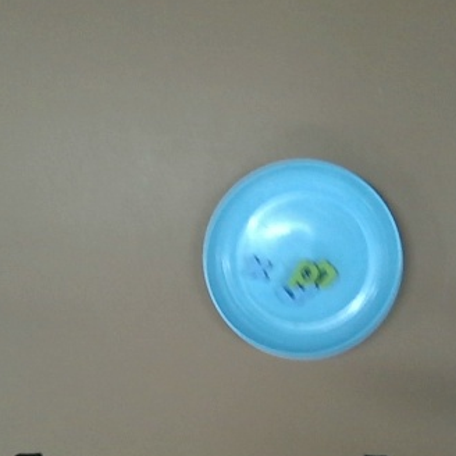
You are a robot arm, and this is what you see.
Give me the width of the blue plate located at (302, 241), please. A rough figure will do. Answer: 20cm
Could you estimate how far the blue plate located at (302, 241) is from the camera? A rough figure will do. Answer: 56cm
